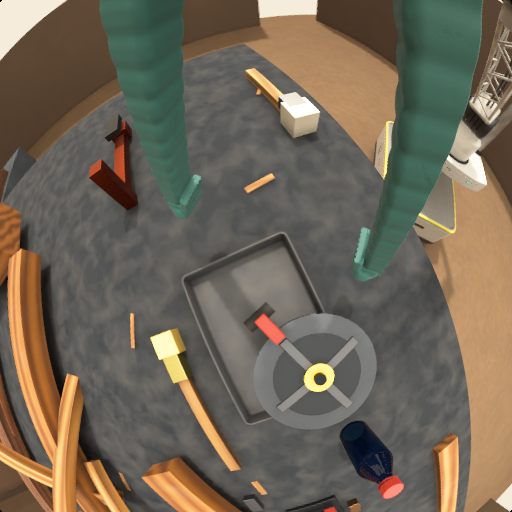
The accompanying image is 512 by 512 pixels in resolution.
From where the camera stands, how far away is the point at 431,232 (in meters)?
0.921

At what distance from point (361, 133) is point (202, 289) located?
163.3 cm

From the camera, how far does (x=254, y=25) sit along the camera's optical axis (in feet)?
6.523

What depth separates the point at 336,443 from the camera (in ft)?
0.878

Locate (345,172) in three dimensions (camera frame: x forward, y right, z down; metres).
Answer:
(0.384, 0.177, -0.165)

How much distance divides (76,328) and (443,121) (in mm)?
595

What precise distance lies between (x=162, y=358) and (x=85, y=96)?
3871 millimetres

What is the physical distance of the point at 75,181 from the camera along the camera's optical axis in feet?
1.486

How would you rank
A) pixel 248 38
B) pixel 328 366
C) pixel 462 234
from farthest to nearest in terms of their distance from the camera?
pixel 248 38 > pixel 462 234 > pixel 328 366

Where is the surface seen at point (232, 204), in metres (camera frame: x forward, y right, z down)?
(0.385, -0.043, -0.093)

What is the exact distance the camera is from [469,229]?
1081 millimetres

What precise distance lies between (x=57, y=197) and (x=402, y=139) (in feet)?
2.556

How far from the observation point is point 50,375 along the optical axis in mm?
283

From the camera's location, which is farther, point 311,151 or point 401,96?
point 311,151

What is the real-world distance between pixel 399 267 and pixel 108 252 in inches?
22.56

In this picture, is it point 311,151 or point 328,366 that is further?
point 311,151

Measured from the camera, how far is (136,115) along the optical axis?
0.304ft

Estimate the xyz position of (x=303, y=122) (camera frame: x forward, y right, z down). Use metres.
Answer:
(0.373, 0.095, -0.268)

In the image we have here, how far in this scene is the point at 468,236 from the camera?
1.071 meters

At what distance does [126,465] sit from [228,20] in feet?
13.787

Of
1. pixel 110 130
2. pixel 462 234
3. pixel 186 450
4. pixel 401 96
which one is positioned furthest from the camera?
pixel 462 234

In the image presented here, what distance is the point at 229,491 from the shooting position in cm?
25.0
